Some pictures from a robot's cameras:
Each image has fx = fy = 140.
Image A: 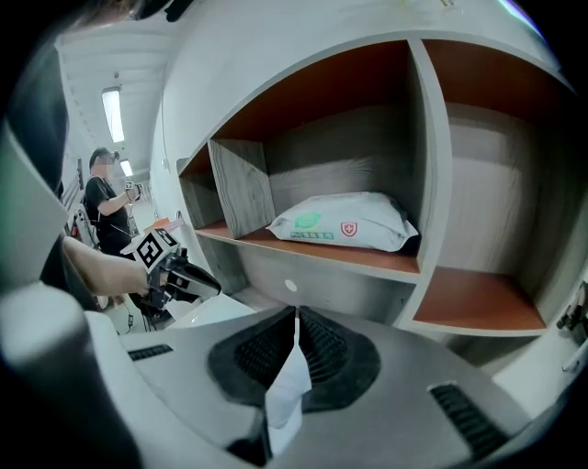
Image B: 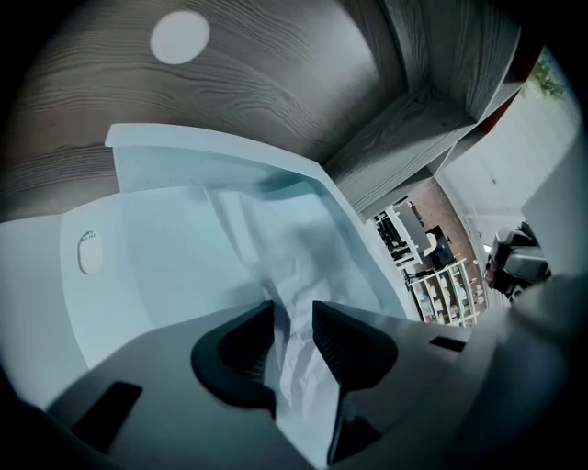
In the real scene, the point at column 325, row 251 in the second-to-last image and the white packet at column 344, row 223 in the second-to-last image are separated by 42 millimeters, point to point.
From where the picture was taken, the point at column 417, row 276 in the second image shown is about 3069 millimeters away.
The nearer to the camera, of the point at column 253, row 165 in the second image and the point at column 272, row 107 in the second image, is the point at column 253, row 165 in the second image.
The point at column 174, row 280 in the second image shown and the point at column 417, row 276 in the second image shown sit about 4809 millimeters from each other.
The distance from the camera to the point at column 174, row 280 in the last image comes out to 74 millimeters.
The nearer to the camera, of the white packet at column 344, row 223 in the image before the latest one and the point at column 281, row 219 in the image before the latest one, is the white packet at column 344, row 223 in the image before the latest one.
